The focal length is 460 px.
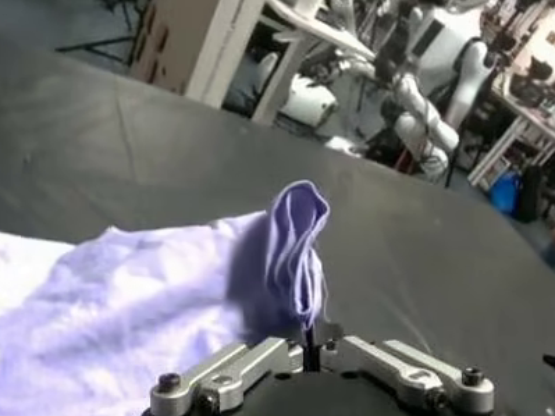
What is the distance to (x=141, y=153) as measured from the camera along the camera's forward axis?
1.314 feet

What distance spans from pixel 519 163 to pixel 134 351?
13.287 feet

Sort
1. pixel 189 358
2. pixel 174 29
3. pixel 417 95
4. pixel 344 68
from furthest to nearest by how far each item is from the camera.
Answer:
pixel 344 68 > pixel 417 95 > pixel 174 29 > pixel 189 358

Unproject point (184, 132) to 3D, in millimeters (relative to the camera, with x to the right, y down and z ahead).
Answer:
(-94, -75, 466)

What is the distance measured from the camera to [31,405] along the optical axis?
195 mm

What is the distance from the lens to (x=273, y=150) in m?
0.537

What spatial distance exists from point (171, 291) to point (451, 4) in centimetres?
199.2

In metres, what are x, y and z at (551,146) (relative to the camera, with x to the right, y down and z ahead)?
(2.206, -0.492, 3.616)

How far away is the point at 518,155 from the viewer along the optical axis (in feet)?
12.301

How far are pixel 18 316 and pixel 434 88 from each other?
2001mm

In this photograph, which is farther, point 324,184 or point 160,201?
point 324,184

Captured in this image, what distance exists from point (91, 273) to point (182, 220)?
0.113 m

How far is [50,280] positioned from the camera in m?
0.251

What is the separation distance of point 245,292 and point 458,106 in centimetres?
180.4

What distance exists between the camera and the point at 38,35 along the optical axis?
7.446 feet

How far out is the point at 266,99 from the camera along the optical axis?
5.174 ft

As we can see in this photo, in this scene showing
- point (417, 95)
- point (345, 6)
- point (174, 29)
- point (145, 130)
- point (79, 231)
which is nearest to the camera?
point (79, 231)

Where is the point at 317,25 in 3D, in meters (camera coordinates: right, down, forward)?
(0.118, -0.529, 1.339)

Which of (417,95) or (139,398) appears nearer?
(139,398)

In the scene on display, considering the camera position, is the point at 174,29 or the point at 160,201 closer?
the point at 160,201

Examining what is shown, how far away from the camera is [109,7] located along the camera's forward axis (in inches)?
119.54

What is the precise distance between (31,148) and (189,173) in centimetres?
12.8

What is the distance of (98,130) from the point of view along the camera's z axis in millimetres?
396
